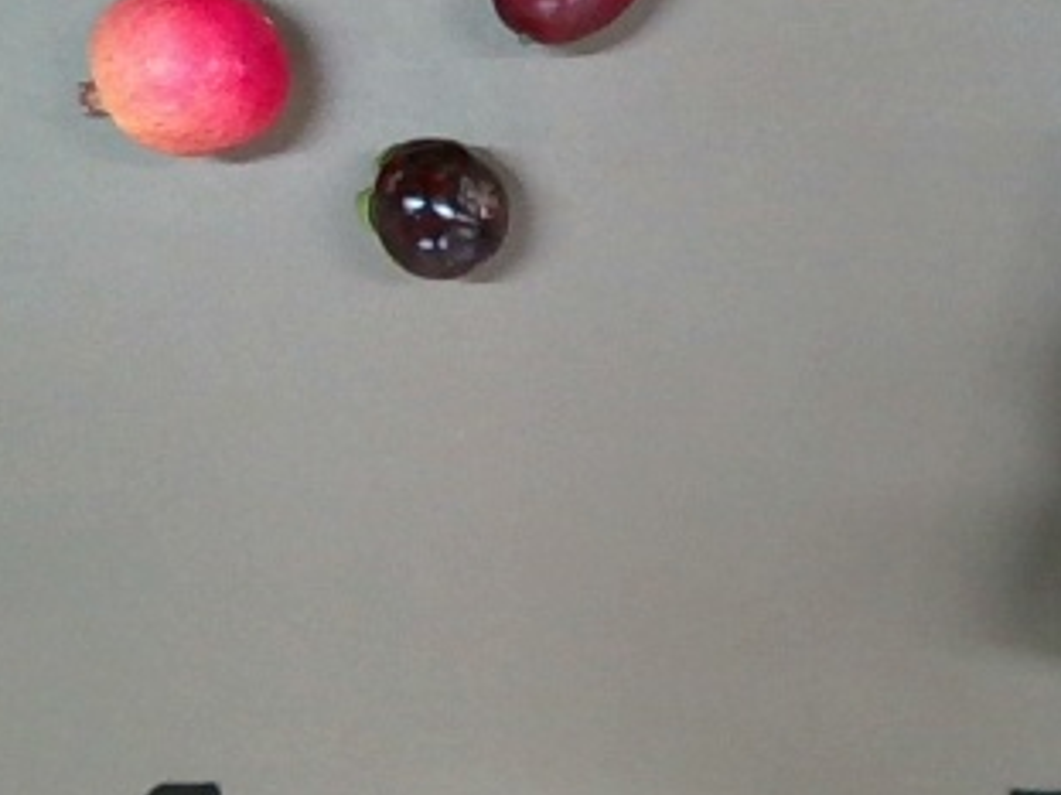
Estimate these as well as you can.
- If I want a cropped picture showing the dark plum at (438, 206) without the plain pink-red fruit at (189, 69), should I cut from the right or left side?
- left
- If the arm swaps the places of the dark plum at (438, 206) and the plain pink-red fruit at (189, 69), which way does the dark plum at (438, 206) travel in the image, right or left?
- left
- If you slide a card upward over the picture from the bottom, which of the dark plum at (438, 206) or the plain pink-red fruit at (189, 69) disappears later?
- the plain pink-red fruit
